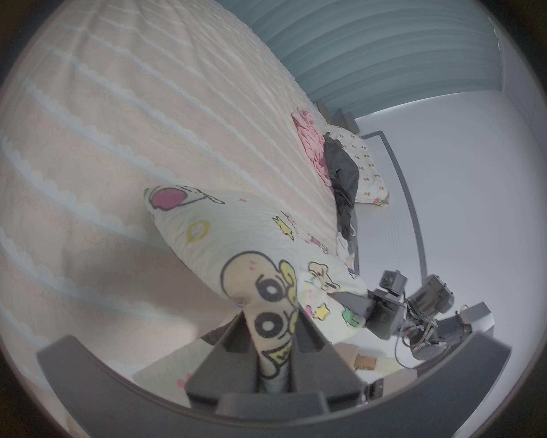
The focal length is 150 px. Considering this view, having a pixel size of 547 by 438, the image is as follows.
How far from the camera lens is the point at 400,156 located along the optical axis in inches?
35.21

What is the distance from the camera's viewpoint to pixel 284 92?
1.718 feet

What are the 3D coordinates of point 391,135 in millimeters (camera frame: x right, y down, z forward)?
(1054, -743, 986)

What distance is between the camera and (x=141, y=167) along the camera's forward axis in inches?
5.19

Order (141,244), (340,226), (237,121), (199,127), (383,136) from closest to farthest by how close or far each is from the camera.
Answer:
(141,244), (199,127), (237,121), (340,226), (383,136)

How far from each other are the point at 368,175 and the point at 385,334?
40.19 inches

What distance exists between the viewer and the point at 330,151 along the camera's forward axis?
22.20 inches

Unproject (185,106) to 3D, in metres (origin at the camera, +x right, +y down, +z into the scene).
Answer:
(-0.144, -0.184, 0.183)

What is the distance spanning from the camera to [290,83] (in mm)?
643

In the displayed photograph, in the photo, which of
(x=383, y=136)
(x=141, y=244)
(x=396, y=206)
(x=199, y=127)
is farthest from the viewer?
(x=383, y=136)

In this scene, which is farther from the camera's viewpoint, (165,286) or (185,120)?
(185,120)

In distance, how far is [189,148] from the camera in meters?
0.185

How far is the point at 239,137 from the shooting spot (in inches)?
10.65

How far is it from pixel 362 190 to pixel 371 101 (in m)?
1.109

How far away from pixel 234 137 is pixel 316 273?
0.272 m

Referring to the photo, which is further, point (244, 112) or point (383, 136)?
point (383, 136)

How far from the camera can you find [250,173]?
10.96 inches

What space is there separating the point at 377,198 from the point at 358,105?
108.8 centimetres

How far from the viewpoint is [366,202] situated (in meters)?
0.906

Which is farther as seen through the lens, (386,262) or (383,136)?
(383,136)

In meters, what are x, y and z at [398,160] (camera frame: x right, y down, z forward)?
(0.994, -0.467, 0.898)

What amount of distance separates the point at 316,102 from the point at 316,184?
1.278 meters

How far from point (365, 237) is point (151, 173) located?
1103 millimetres
